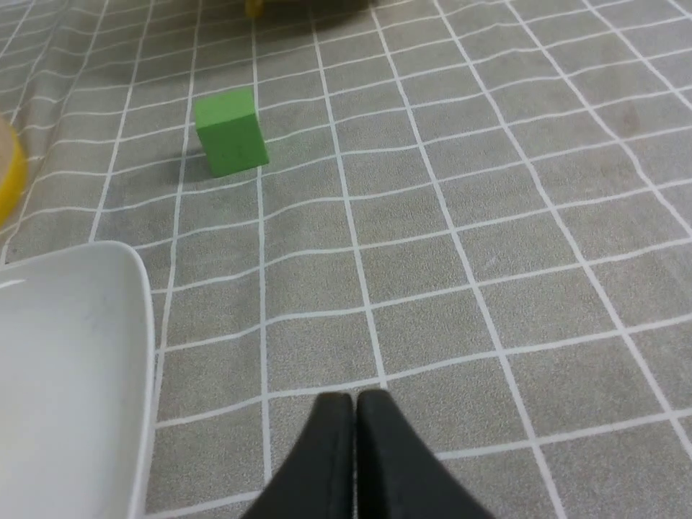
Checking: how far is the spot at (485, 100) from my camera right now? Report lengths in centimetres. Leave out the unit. 41.4
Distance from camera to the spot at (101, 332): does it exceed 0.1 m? yes
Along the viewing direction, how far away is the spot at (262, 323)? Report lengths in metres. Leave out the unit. 0.296
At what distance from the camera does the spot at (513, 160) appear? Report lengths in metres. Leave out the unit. 0.364
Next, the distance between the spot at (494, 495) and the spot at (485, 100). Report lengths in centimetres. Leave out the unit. 26.2
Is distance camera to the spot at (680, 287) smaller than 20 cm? no
